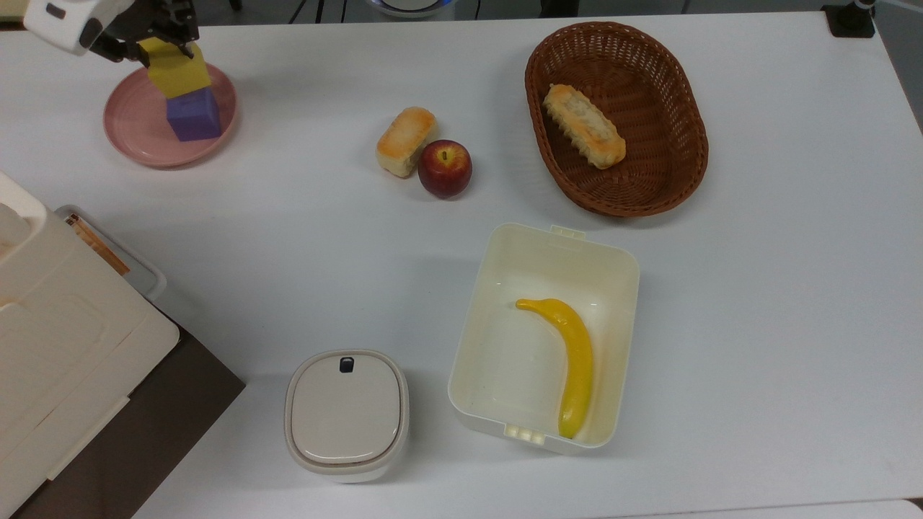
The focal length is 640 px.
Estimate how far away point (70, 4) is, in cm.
65.1
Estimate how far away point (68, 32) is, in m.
0.656
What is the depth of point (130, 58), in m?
0.824
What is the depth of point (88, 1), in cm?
65.1
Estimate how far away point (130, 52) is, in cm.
80.5
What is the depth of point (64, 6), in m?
0.653
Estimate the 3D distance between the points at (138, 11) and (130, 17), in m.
0.011
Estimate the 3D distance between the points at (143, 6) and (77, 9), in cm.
7.9
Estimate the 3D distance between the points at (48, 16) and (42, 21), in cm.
0.8
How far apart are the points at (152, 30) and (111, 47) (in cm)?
8.4
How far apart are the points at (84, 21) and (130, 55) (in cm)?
17.0
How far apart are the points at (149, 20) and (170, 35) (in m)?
0.062
